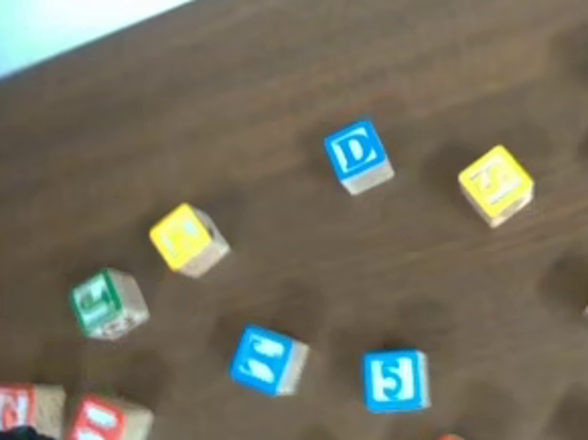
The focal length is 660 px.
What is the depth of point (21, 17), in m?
0.443
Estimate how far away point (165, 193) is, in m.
0.443
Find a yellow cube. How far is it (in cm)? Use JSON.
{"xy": [493, 179], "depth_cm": 36.7}
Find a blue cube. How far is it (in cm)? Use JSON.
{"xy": [394, 368], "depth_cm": 35.3}
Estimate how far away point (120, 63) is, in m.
0.475
